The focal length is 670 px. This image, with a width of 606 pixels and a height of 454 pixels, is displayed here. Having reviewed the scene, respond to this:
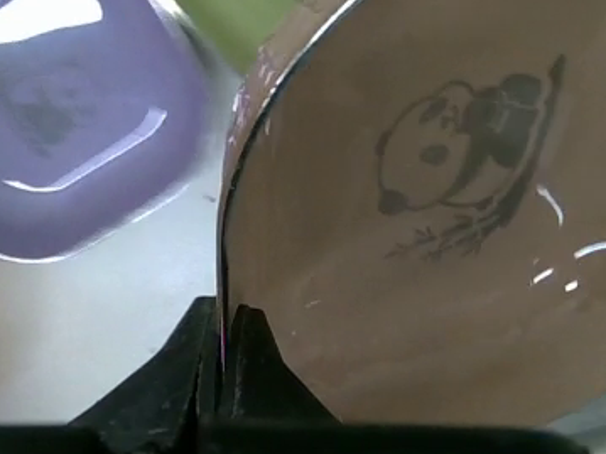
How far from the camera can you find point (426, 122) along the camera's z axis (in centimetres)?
16.5

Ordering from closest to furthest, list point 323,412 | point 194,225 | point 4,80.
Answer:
1. point 323,412
2. point 4,80
3. point 194,225

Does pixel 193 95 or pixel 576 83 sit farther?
pixel 193 95

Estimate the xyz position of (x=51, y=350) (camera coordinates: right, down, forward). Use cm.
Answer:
(-14.6, 7.2, 37.4)

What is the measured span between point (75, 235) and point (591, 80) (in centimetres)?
26.6

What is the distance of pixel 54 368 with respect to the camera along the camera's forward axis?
378mm

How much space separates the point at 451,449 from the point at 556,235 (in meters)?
0.17

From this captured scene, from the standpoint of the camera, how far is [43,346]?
14.65 inches

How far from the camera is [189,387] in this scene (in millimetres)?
91

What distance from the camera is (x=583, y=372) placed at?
18.9cm

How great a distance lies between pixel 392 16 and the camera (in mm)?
140

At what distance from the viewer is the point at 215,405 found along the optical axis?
0.09 metres

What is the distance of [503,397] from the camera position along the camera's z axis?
7.37 inches

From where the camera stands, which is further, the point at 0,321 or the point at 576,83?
the point at 0,321

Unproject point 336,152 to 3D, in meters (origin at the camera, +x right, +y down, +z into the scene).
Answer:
(0.008, -0.017, 0.158)

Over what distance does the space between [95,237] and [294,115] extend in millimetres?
235

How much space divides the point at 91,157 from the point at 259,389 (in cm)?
27.7

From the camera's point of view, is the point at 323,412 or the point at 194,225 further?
the point at 194,225

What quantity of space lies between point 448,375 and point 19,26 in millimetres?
260

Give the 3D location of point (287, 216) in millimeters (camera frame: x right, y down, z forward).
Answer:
(-4, -2, 156)

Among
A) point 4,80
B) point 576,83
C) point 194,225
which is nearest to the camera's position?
point 576,83

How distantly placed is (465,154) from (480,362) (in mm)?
59

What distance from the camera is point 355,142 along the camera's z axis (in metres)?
0.16
